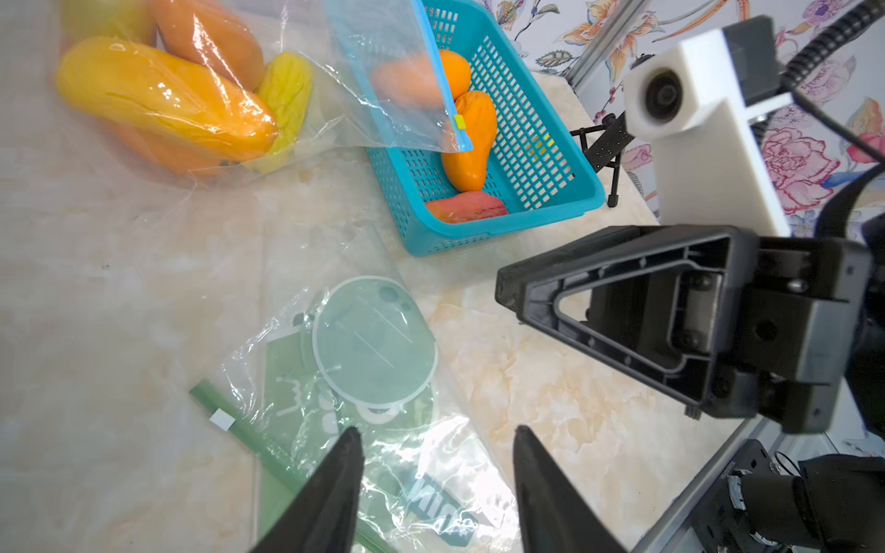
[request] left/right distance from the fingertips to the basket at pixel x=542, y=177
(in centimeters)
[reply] Right 14.3 centimeters
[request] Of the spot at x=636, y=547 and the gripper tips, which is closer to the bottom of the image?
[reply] The spot at x=636, y=547
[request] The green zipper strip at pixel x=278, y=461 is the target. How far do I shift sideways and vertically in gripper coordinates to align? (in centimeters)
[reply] Left 11.7 centimeters, down 13.2 centimeters
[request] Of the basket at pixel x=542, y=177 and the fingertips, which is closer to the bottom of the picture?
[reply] The fingertips
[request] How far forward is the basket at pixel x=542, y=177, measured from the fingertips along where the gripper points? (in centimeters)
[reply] ~37.1 centimeters
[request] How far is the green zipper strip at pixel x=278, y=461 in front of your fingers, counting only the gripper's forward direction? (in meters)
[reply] ~0.081 meters
